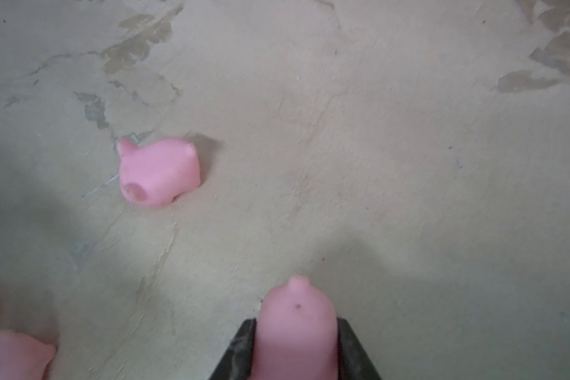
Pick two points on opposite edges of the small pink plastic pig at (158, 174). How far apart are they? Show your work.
Physical span ≈ 3.3 cm
Edges: (158, 141), (159, 205)
Span in pixels = sqrt((159 - 158)^2 + (205 - 141)^2) = 64 px
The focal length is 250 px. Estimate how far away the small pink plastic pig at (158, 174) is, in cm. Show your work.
Depth = focal length * physical span / span in pixels = 250 * 3.3 / 64 = 12.9 cm
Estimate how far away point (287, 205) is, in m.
0.142
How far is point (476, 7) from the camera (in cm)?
16.0
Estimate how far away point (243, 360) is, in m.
0.073
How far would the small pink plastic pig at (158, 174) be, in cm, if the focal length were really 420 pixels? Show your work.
Depth = focal length * physical span / span in pixels = 420 * 3.3 / 64 = 21.7 cm
